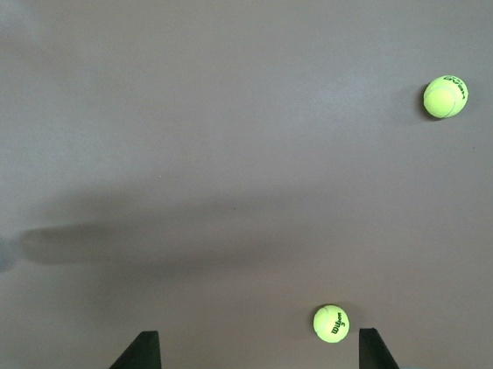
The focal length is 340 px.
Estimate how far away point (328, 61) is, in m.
0.584
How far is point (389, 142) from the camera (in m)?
0.609
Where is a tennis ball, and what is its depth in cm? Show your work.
Position in the image: (447, 93)
Endpoints: (446, 75), (446, 117)
Apparent size = 117 - 75 = 42 px
Real size ≈ 6.6 cm
Distance = focal length × real size / apparent size = 340 × 6.6 / 42 = 53.4 cm
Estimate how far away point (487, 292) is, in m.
0.662
